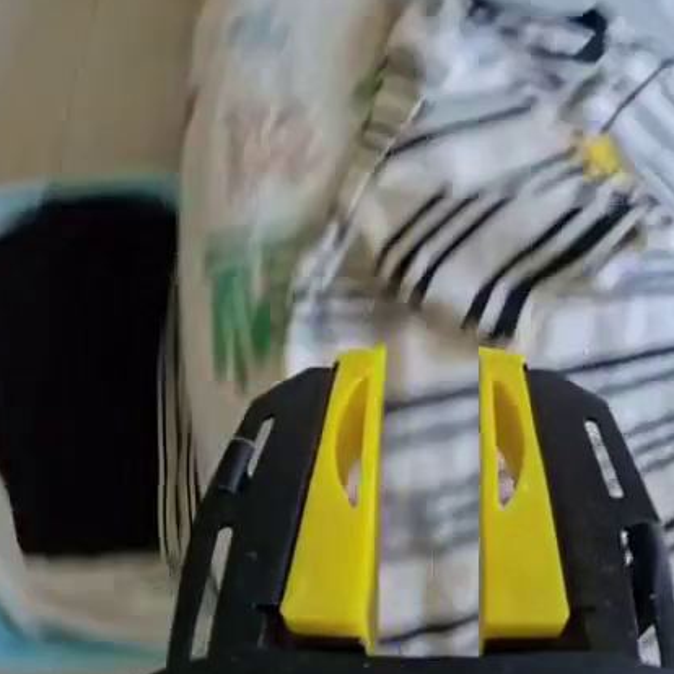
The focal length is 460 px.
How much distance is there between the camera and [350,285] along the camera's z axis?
30.8cm

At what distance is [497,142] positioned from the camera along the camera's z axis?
0.34 meters

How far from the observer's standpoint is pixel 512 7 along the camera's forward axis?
0.40 metres

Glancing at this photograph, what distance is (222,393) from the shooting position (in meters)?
0.30

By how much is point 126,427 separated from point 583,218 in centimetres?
48.1

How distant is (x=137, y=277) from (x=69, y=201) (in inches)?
4.94

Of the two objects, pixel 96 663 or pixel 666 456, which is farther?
pixel 96 663

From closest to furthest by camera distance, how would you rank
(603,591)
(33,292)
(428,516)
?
(603,591)
(428,516)
(33,292)

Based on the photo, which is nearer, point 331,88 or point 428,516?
point 428,516

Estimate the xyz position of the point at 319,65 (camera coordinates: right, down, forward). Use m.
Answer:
(-0.023, -0.231, 0.356)

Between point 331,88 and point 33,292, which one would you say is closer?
point 331,88

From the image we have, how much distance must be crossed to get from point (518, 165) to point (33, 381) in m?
0.52

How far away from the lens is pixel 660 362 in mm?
321

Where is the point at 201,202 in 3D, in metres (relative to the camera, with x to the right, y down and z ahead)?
(-0.107, -0.101, 0.340)

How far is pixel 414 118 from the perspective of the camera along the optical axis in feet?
1.09

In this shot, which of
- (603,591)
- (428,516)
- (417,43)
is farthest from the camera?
(417,43)

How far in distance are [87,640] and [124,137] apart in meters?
0.81

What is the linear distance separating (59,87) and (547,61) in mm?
935

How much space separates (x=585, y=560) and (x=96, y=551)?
525mm

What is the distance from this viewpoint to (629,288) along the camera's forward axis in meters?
0.33

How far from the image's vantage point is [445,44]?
0.35 meters

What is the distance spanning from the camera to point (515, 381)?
3.91 inches

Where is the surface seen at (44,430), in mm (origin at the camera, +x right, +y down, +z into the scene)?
(-311, 93, 431)
